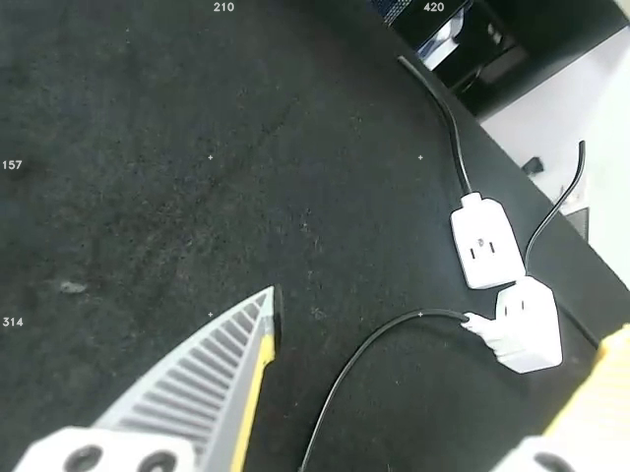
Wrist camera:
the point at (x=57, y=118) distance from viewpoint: 17.1 centimeters
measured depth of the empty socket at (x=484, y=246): 26.4 centimeters
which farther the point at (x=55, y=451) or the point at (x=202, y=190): the point at (x=202, y=190)
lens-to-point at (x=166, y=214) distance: 18.0 centimeters
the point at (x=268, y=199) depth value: 21.1 centimeters
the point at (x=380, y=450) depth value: 19.5 centimeters
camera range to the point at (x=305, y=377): 18.7 centimeters
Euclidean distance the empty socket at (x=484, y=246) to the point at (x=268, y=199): 13.6 centimeters
